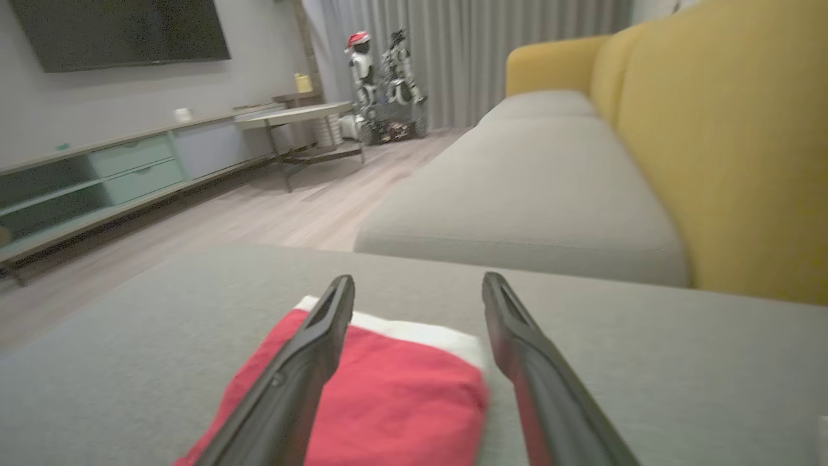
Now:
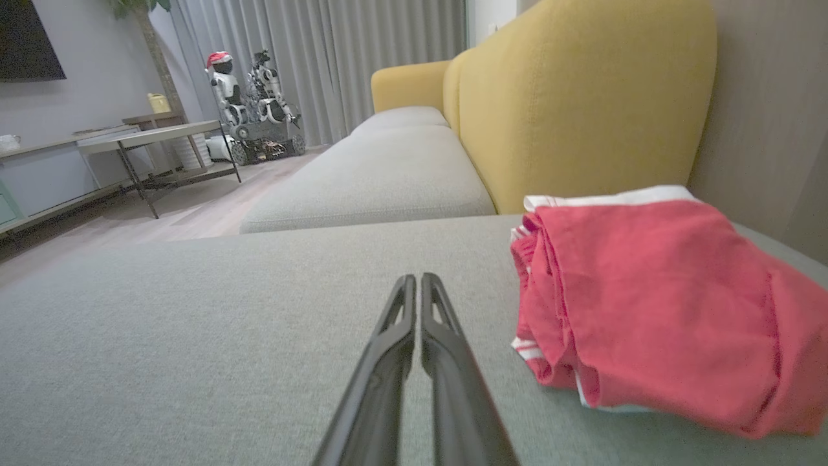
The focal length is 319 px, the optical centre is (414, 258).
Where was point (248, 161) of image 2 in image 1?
[372, 142]
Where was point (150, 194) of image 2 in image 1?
[287, 168]
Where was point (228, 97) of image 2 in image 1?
[362, 78]
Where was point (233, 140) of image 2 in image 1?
[362, 120]
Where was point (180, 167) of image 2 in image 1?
[314, 143]
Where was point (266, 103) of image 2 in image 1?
[396, 85]
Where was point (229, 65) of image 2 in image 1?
[366, 45]
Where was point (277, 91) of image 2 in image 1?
[408, 72]
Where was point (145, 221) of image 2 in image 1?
[281, 194]
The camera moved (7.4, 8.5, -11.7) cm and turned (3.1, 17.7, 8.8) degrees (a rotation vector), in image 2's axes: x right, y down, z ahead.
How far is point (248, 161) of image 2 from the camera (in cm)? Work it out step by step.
In image 1: (372, 142)
Lens distortion: small
With the camera's turn undone = (372, 142) rotated by (-3.1, -17.7, -8.8) degrees = (248, 167)
Disparity in y = 167 − 161 = 6 px, too small to triangulate
Depth by eye ≈ 305.7 cm
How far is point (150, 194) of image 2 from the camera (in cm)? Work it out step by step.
In image 1: (287, 168)
Lens distortion: small
With the camera's turn undone = (287, 168) rotated by (-3.1, -17.7, -8.8) degrees = (141, 203)
Disparity in x = 141 − 150 = -9 px, too small to triangulate
Depth by eye ≈ 240.1 cm
